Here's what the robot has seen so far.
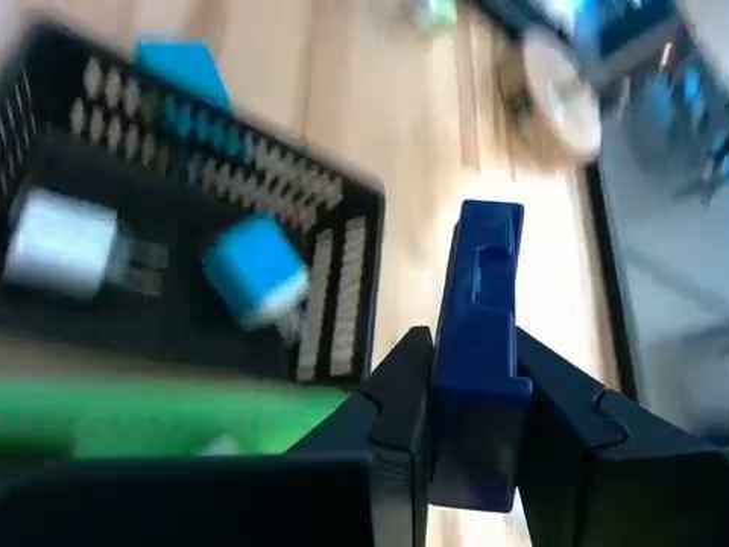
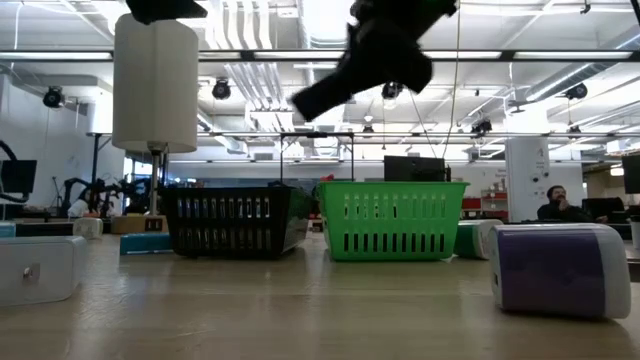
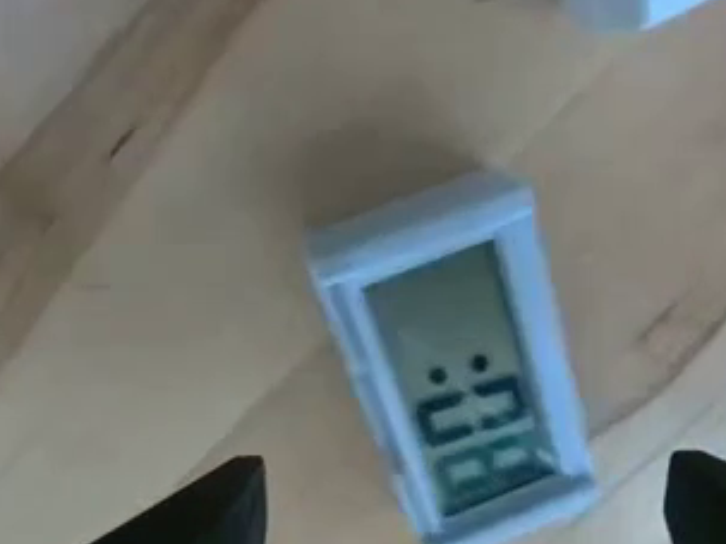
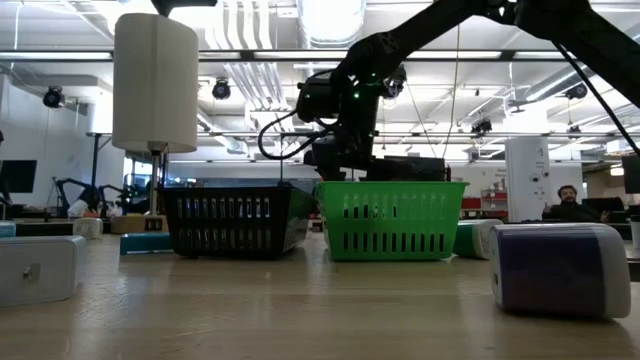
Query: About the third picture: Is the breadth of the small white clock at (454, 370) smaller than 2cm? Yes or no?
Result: No.
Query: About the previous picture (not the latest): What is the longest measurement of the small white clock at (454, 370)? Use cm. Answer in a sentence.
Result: The length of the small white clock at (454, 370) is about 6.1cm.
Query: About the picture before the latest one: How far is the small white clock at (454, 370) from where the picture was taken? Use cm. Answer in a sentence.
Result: The distance from the camera to the small white clock at (454, 370) is 12.8cm.
